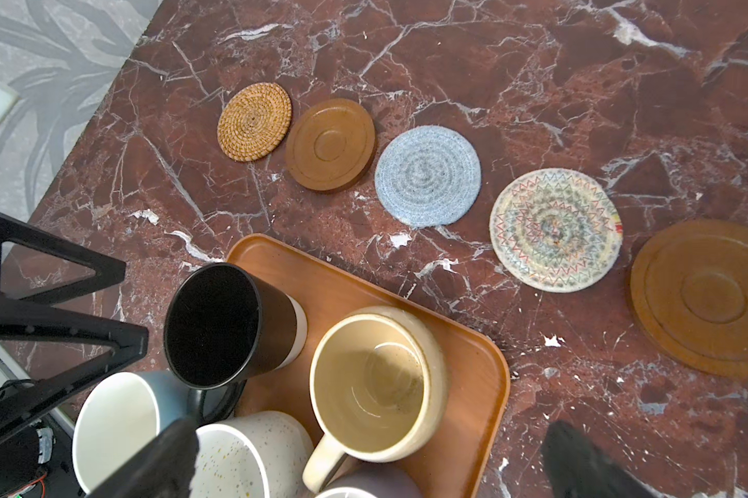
> How far ahead, along the approach direction, is the tray at (445, 467) from the gripper fingers in mm?
Estimated 113 mm.
> Do I correct left or right to get aligned with the blue-grey coaster at (427, 174)?
right
> If you want to line up with the rattan coaster at (255, 119), is it a left or a right move?
Left, judging by the image.
> From this vantage point, how far off is the rattan coaster at (255, 119) in mm?
Approximately 448 mm.
> what sideways move puts the gripper in line with the cream-yellow cup at (379, 379) in mm?
That's 16 mm to the right.
> How far would the fingers have to move in a straight line to touch the brown coaster at (720, 293) in mm?
318 mm, roughly.
> Measured only along the gripper's pointing direction, how far away from the fingertips is the blue-grey coaster at (427, 174) in mm?
That'd be 284 mm.
